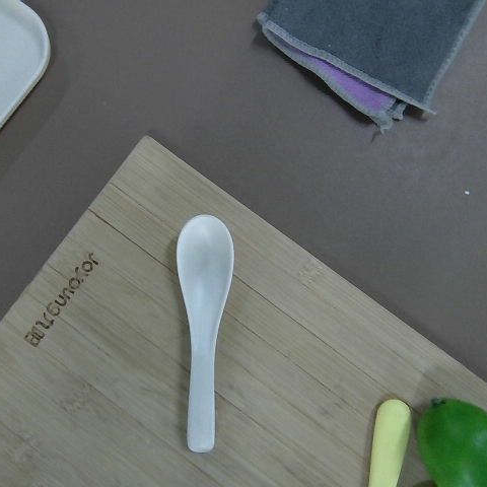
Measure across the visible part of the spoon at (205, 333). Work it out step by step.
Physical size ≈ 14.7 cm
Edges: (205, 215), (205, 451)
Size in the image = 451 − 215 = 236 px
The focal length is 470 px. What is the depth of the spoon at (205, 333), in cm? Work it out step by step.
Distance = focal length × physical size / size in the image = 470 × 14.7 / 236 = 29.3 cm
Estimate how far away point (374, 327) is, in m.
0.307
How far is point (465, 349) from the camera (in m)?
0.321
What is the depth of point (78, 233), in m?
0.308
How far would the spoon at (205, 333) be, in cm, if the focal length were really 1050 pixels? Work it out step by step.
Distance = focal length × physical size / size in the image = 1050 × 14.7 / 236 = 65.4 cm
